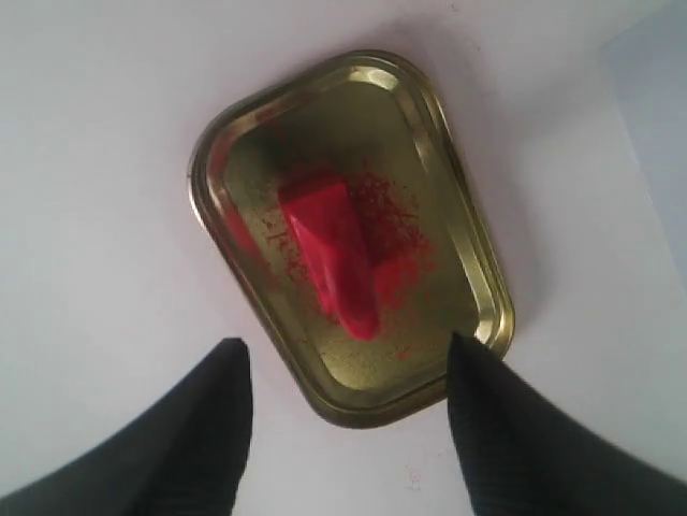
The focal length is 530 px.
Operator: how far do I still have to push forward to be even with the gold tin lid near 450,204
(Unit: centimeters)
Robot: 7.7 centimeters in the pointing direction.
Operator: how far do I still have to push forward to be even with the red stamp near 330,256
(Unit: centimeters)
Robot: 3.5 centimeters in the pointing direction.
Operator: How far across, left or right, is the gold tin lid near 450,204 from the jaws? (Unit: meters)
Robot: Looks like 0.036 meters to the right.
